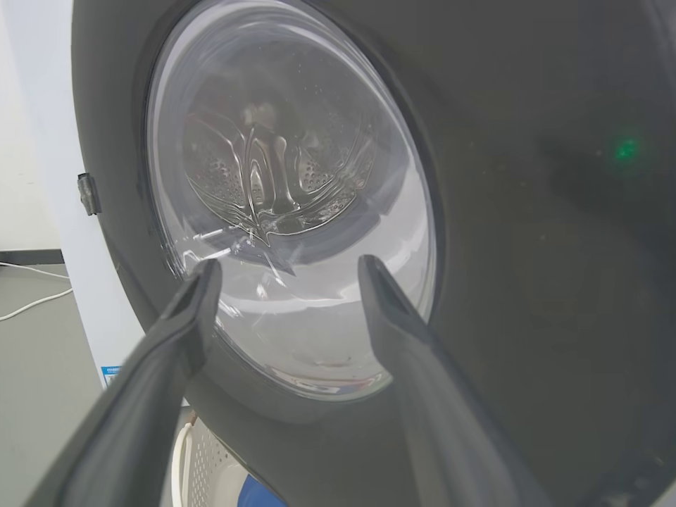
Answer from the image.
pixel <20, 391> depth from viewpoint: 61.5 centimetres
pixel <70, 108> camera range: 33.8 centimetres
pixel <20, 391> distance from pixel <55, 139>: 57.1 centimetres
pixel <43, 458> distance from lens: 52.3 centimetres
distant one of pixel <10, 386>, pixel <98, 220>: pixel <10, 386>
